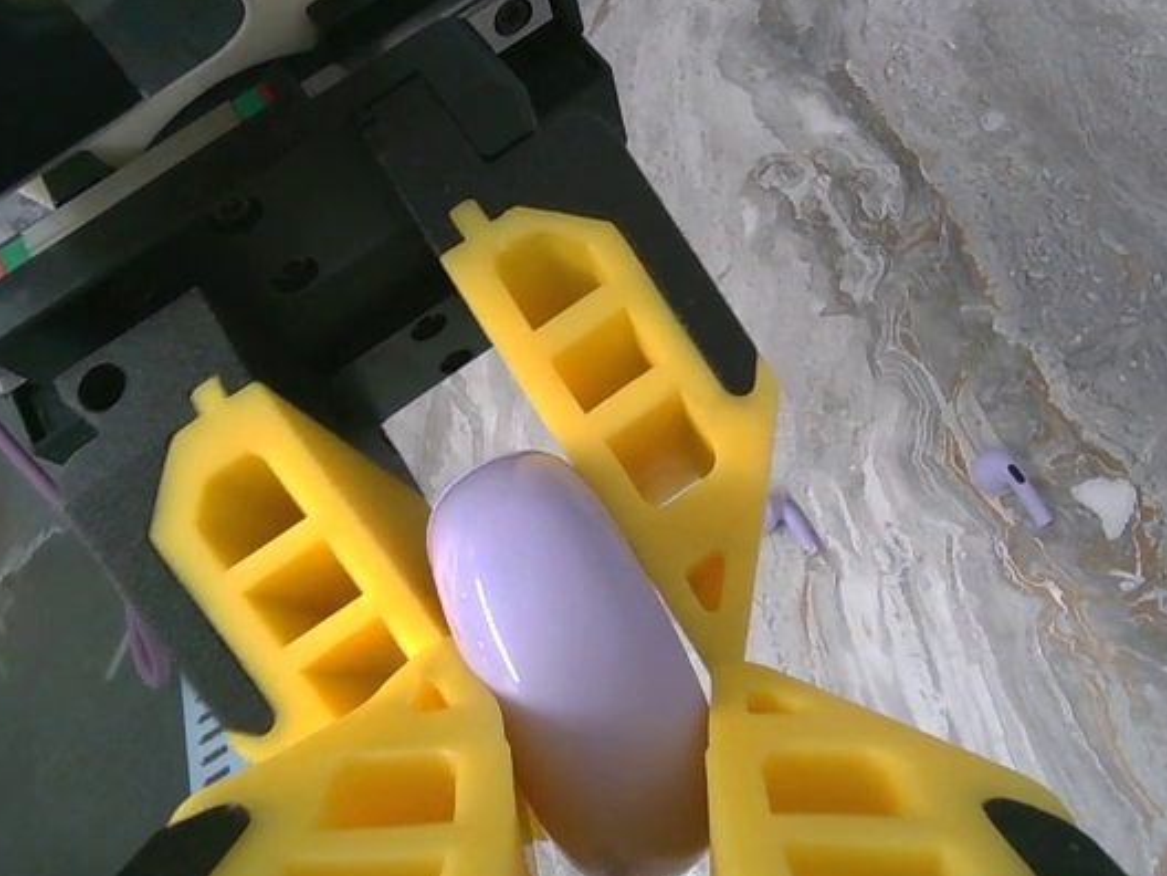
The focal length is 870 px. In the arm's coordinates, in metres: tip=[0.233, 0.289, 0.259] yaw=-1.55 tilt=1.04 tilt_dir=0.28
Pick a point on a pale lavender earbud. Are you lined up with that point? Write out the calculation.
Pale lavender earbud: at (995, 472)
Going straight down, the gripper lands at: (614, 705)
Offset right in the image ≈ 0.050 m
Offset up in the image ≈ 0.112 m
Image right, in the arm's axes = (cos(yaw), sin(yaw)) = (cos(-1.55), sin(-1.55)) = (0.021, -1.000)
Image up, in the arm's axes = (-sin(yaw), cos(yaw)) = (1.000, 0.021)
Move = offset right · image right + offset up · image up = 0.050 · (0.021, -1.000) + 0.112 · (1.000, 0.021) = (0.113, -0.048) m
New position = tip + move = (0.233, 0.289) + (0.113, -0.048) = (0.346, 0.241) m
Distance to move = √(0.113² + (-0.048)²) = 0.123 m
Lined up (within 0.02 m)? 0.123 ≥ 0.02, so no
